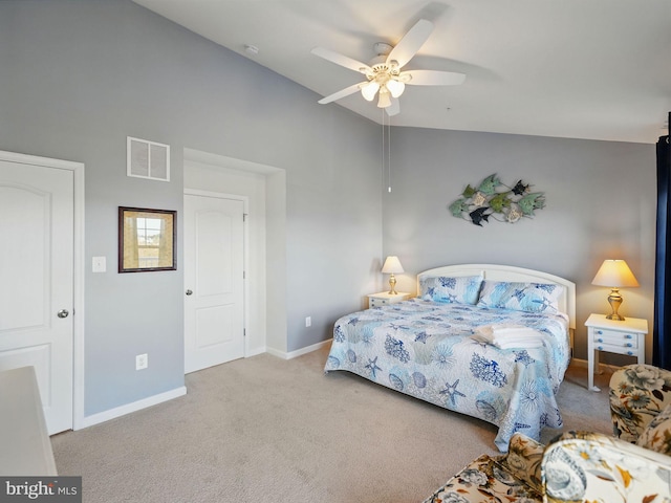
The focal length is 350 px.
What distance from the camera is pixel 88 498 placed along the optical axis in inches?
74.0

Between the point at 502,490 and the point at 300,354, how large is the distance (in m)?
3.18

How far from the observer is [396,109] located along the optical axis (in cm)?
312

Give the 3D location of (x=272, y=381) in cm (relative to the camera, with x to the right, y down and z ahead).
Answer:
(-64, 132, 349)

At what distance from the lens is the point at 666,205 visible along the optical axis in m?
2.83

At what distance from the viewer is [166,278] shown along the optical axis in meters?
3.10

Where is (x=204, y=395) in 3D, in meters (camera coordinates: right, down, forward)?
(-1.20, 1.33, 3.18)

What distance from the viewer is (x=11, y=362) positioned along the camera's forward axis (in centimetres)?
234

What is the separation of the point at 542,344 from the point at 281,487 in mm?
2089

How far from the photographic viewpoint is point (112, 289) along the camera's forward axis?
109 inches

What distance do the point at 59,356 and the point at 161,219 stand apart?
1276 millimetres

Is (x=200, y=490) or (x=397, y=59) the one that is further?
(x=397, y=59)

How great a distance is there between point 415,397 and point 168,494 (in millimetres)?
2000

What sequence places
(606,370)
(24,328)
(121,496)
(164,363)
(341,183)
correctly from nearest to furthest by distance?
1. (121,496)
2. (24,328)
3. (164,363)
4. (606,370)
5. (341,183)

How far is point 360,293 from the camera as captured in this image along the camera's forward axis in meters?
5.19

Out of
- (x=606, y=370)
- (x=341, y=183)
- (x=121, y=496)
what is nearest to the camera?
(x=121, y=496)

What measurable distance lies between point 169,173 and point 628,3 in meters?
3.30

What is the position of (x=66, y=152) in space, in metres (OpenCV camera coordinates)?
(-1.97, -0.73, 2.53)

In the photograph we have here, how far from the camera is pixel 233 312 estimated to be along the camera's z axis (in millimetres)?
4148

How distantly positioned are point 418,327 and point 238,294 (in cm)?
222

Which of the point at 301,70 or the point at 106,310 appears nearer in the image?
the point at 106,310

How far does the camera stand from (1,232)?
2.31 metres

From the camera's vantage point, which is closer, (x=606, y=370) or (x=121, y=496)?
(x=121, y=496)
